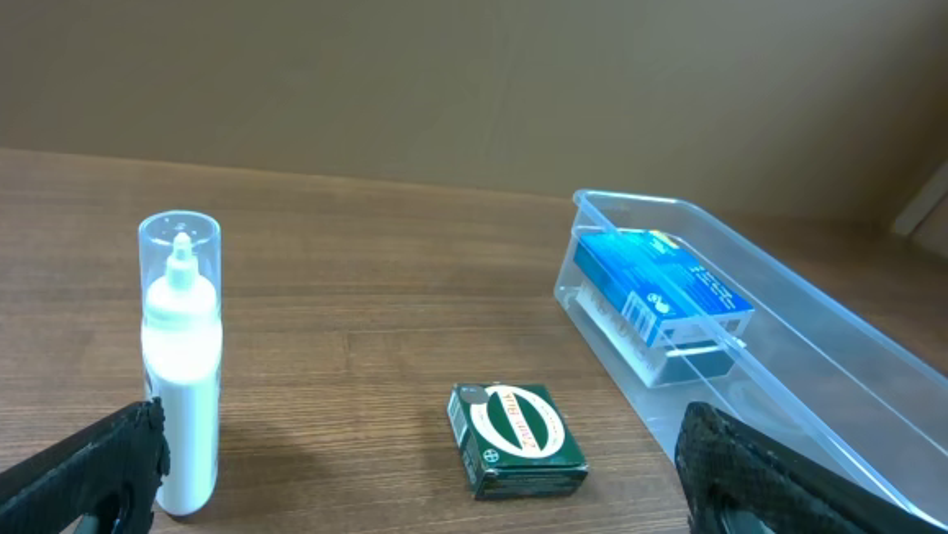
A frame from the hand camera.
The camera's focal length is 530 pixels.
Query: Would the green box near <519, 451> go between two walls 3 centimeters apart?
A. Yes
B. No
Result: B
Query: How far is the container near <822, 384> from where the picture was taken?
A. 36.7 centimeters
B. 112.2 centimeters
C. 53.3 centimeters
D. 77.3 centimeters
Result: A
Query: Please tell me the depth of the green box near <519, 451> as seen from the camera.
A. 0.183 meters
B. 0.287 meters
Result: B
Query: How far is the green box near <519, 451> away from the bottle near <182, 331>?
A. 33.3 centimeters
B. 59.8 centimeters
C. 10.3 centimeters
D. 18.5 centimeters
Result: D
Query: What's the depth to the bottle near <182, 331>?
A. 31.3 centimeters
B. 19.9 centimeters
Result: B
